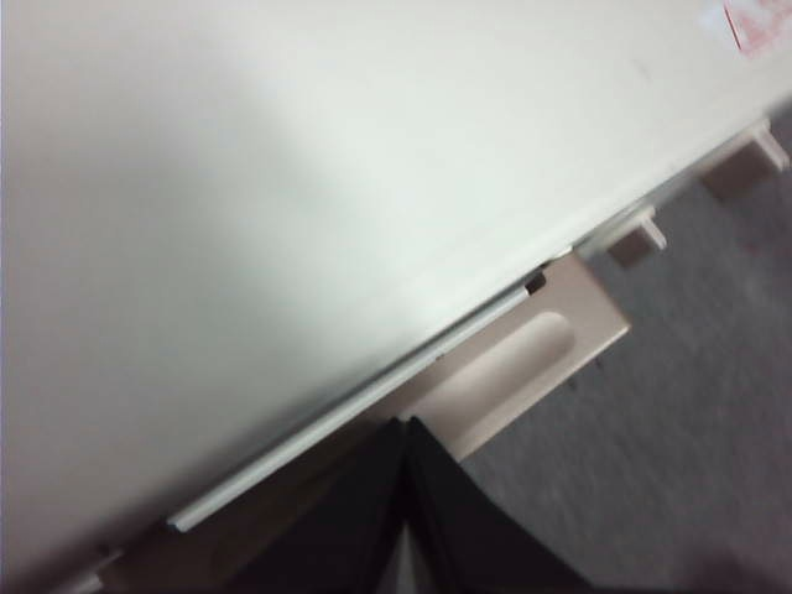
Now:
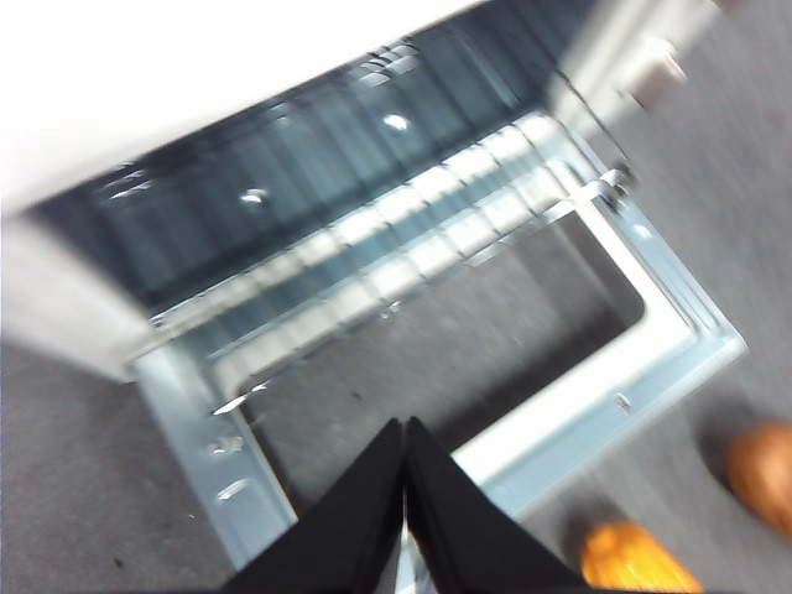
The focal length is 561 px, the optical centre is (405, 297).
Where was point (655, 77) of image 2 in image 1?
[636, 235]
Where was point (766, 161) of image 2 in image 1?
[743, 283]
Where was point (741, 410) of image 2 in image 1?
[733, 574]
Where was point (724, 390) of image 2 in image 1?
[715, 553]
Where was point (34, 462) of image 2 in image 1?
out of view
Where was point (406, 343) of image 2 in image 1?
hidden
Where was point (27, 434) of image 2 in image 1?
out of view
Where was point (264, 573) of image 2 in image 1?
on the gripper
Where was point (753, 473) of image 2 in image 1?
out of view
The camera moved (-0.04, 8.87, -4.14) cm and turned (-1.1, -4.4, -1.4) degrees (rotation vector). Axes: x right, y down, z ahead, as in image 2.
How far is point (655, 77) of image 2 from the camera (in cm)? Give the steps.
Match in image 1: (636, 235)
Lens distortion: small
Without the rotation = (636, 235) rotated by (1.1, 4.4, 1.4) degrees = (690, 228)
Disparity in y = 228 - 77 = 151 px
Pixels from centre = 228 - 297 = -69 px
Depth = (focal length * move down - pixels from centre * move ahead) / disparity = (561 * 8.87 - (-69) * (-4.14)) / 151 = (4976.07 - 285.66) / 151 = 4690.41 / 151 = 31.1 cm
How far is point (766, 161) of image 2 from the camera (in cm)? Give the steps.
Match in image 1: (743, 283)
Lens distortion: small
Without the rotation = (743, 283) rotated by (1.1, 4.4, 1.4) degrees = (805, 280)
Disparity in y = 280 - 161 = 119 px
Pixels from centre = 280 - 297 = -17 px
Depth = (focal length * move down - pixels from centre * move ahead) / disparity = (561 * 8.87 - (-17) * (-4.14)) / 119 = (4976.07 - 70.38) / 119 = 4905.69 / 119 = 41.2 cm
